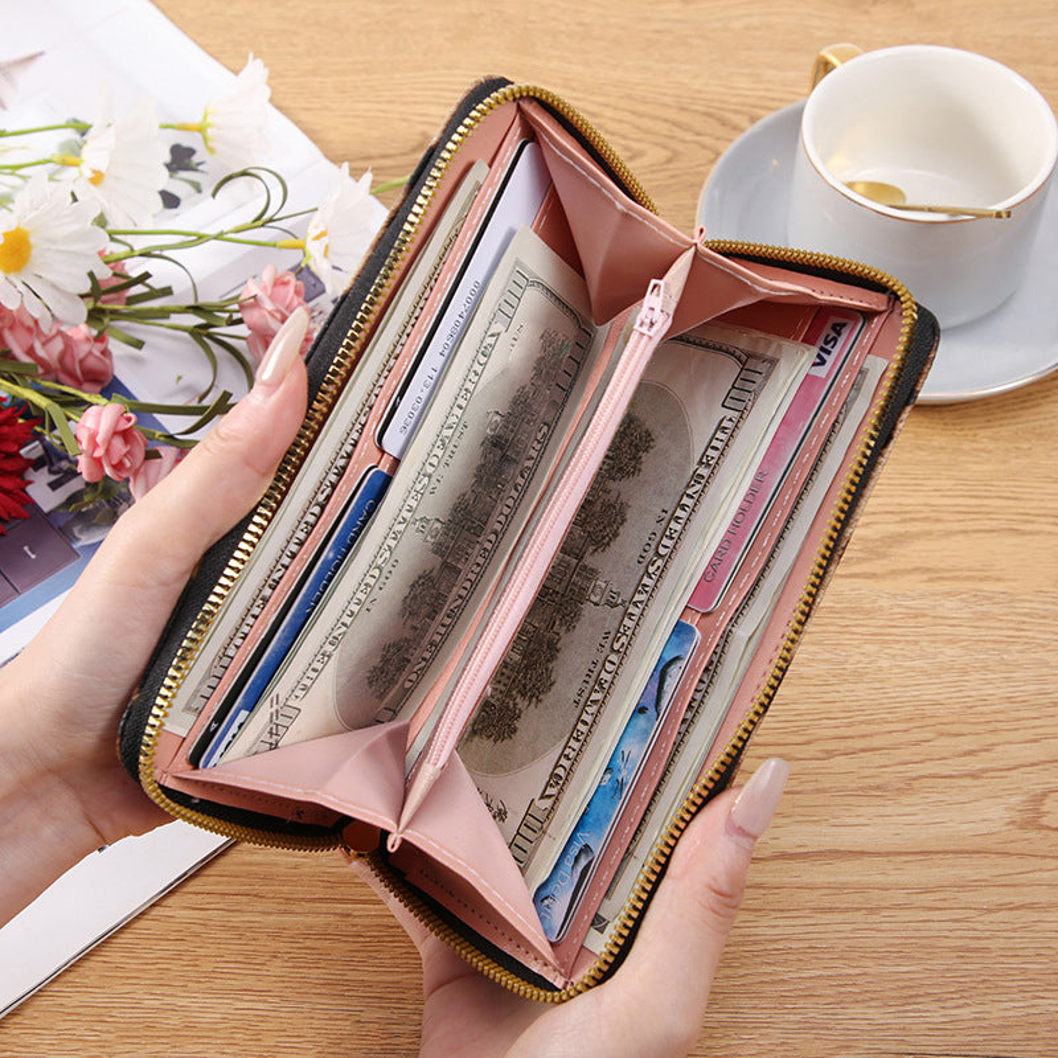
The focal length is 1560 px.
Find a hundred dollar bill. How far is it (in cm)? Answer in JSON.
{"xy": [733, 657], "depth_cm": 38.9}
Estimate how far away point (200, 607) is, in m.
0.365
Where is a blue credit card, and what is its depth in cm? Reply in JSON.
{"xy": [612, 787], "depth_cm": 38.6}
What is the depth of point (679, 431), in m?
0.402
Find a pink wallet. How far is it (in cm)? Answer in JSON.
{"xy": [530, 544], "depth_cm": 36.2}
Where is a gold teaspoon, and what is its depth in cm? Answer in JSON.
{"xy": [901, 200], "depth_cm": 48.4}
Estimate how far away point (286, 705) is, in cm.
37.1
